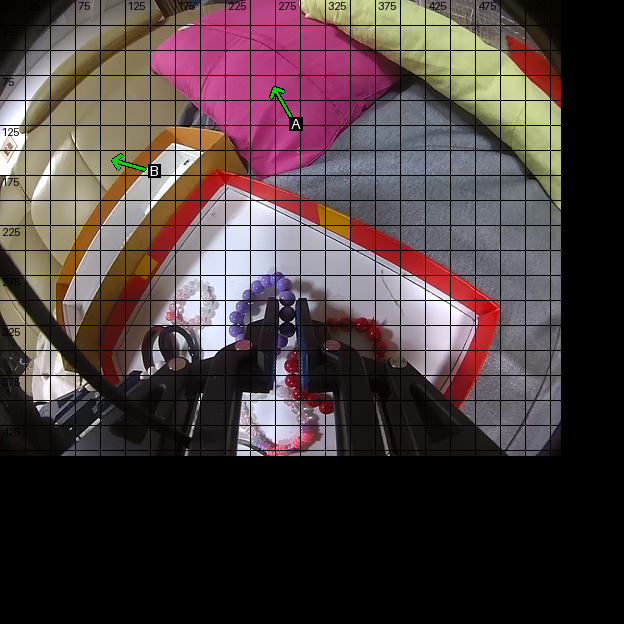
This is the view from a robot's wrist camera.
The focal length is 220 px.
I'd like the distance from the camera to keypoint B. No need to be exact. 0.28 m
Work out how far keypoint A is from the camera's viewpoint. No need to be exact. 0.18 m
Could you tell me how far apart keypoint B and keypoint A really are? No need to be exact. 0.32 m
